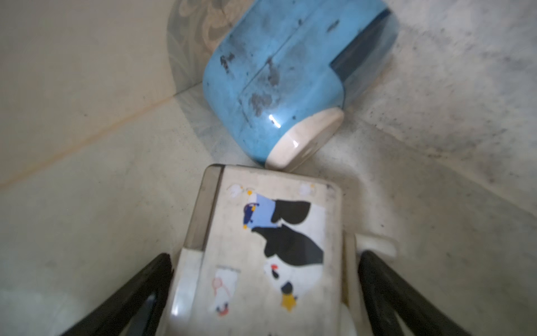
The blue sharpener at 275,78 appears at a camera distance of 0.078 metres.
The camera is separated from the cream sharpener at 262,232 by 0.073 metres.
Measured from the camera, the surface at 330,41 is 0.073 metres away.
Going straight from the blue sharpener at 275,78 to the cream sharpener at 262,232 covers 0.058 metres.
